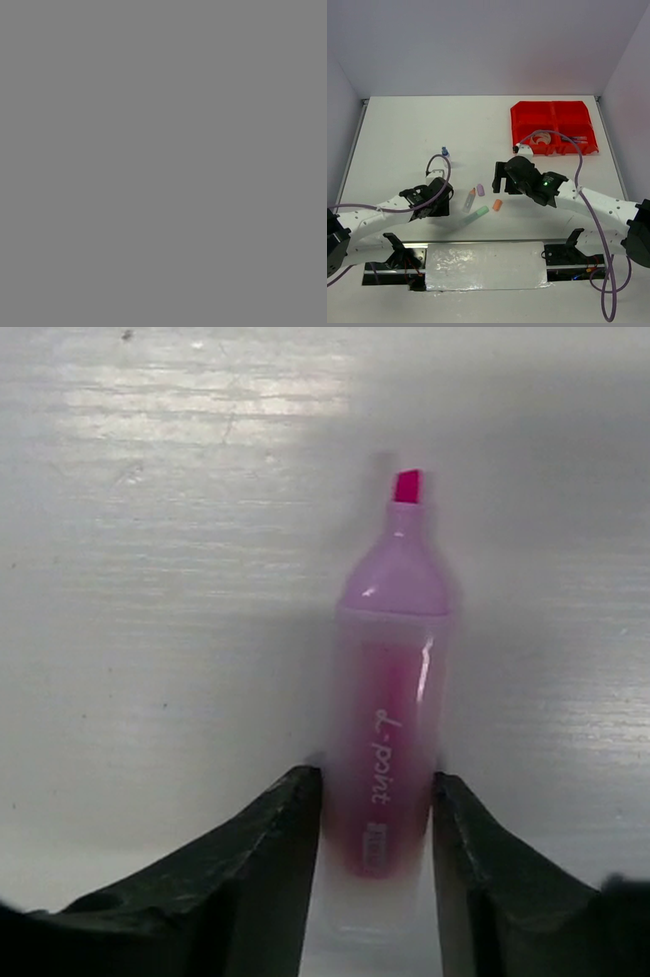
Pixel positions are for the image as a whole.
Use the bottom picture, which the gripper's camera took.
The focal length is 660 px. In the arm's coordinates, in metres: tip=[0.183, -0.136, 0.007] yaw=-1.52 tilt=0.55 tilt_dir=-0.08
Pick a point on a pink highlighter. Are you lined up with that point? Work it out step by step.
Pink highlighter: at (386, 707)
Spot straight below the gripper: (372, 784)
Gap right in the image ≈ 0.002 m
Gap up in the image ≈ 0.021 m
Image right, in the arm's axes = (cos(yaw), sin(yaw)) = (cos(-1.52), sin(-1.52)) = (0.051, -0.999)
Image up, in the arm's axes = (-sin(yaw), cos(yaw)) = (0.999, 0.051)
Move = gap right × image right + gap up × image up = 0.002 × (0.051, -0.999) + 0.021 × (0.999, 0.051) = (0.021, -0.001) m
Goal = tip + move = (0.183, -0.136) + (0.021, -0.001) = (0.204, -0.137) m
Length of the move = √(0.021² + (-0.001)²) = 0.021 m
Lined up (within 0.02 m)? 0.021 ≥ 0.02, so no
